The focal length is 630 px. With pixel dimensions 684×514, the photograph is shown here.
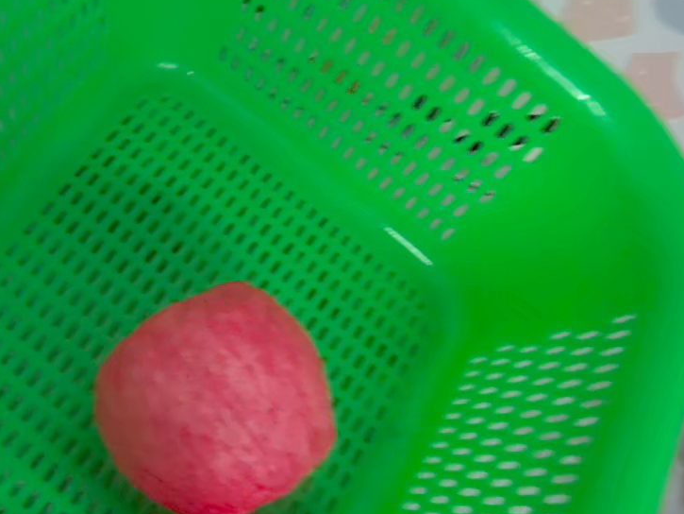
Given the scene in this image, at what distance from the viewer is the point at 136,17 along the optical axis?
0.272 metres

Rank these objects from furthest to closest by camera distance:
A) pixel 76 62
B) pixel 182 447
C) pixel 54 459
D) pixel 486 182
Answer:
pixel 486 182 → pixel 76 62 → pixel 54 459 → pixel 182 447

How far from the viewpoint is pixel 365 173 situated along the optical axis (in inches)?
12.16

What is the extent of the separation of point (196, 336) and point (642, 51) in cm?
25.4

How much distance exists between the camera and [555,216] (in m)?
0.284

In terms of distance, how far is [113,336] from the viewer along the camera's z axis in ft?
0.785

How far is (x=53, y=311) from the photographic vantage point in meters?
0.232

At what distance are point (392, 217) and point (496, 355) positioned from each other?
0.246ft

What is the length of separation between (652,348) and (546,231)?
64 mm

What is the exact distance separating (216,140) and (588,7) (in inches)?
6.54

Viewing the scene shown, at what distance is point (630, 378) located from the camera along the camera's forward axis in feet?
0.762

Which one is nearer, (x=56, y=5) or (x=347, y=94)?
(x=56, y=5)

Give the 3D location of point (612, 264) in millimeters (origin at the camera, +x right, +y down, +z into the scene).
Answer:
(93, 5, 269)

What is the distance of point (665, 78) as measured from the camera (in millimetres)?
355

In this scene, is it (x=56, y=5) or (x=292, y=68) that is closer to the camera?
(x=56, y=5)

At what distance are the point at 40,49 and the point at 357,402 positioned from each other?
18.4cm

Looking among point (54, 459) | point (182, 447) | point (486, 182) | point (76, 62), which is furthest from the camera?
point (486, 182)

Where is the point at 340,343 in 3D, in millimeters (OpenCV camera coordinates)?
(-3, 36, 286)

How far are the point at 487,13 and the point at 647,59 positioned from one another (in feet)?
0.397

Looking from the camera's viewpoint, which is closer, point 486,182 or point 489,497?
point 489,497

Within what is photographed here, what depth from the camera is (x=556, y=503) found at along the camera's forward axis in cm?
21.1

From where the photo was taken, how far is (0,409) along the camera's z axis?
20.8cm

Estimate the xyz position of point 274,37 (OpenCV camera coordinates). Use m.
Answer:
(-0.031, -0.084, 0.283)
